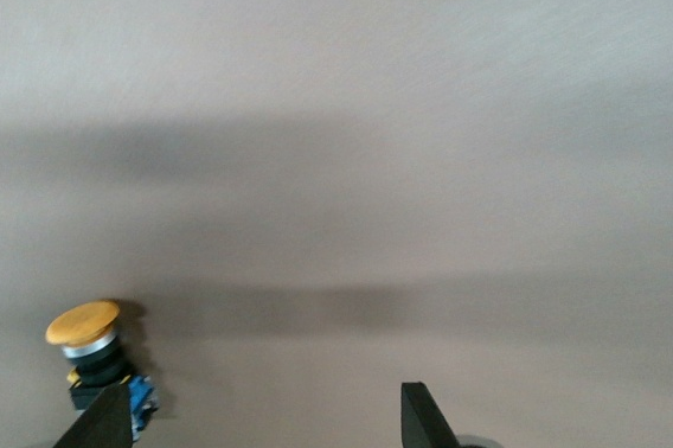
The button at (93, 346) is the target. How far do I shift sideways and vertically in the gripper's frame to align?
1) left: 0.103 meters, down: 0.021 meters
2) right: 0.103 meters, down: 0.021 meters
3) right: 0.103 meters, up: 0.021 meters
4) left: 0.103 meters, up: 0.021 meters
1
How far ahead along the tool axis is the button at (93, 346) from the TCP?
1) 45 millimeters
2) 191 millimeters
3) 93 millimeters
3
